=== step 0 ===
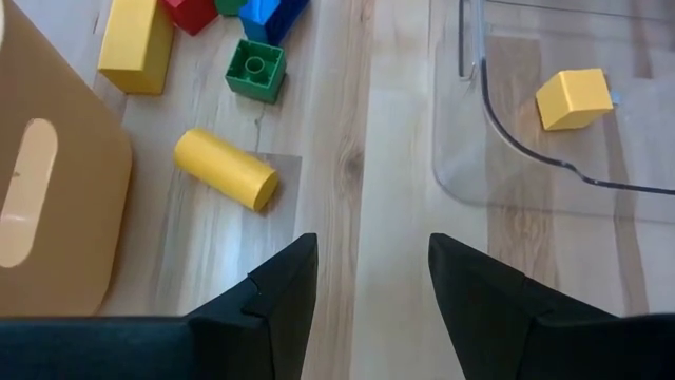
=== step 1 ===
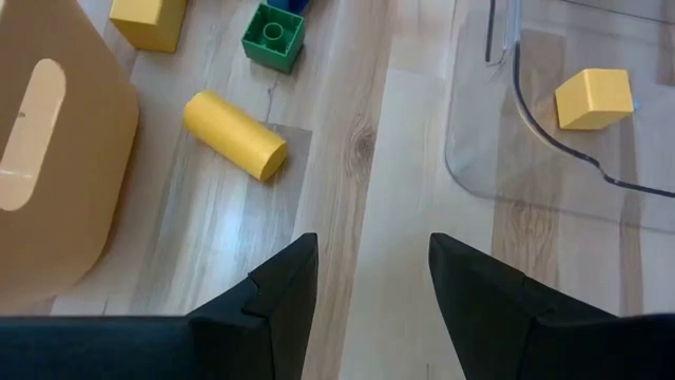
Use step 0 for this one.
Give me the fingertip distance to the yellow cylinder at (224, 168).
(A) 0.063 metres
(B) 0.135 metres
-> B
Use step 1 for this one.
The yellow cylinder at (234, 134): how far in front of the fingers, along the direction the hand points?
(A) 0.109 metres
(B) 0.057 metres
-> A
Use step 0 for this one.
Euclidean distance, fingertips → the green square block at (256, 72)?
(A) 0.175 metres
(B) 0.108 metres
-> A
